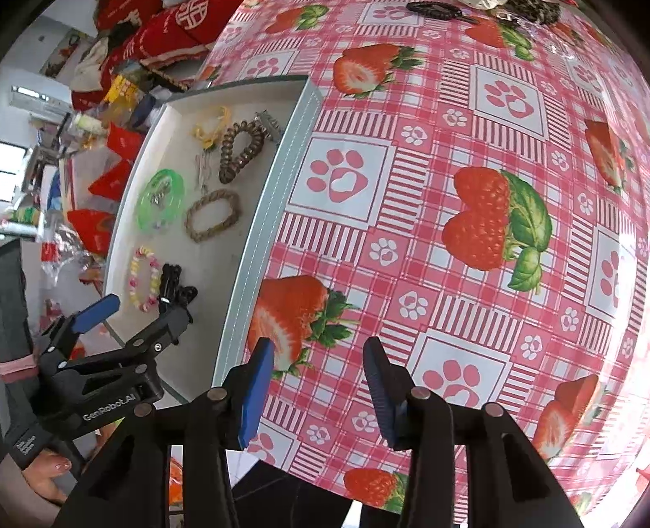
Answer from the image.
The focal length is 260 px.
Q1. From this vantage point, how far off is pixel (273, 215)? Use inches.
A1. 7.2 in

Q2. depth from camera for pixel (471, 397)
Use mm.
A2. 140 mm

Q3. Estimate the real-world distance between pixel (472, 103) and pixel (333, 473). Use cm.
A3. 32.6 cm

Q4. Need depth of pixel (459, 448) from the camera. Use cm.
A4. 13.6 cm

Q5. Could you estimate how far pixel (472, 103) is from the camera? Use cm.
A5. 15.5 cm

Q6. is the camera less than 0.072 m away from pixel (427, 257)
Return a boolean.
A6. false

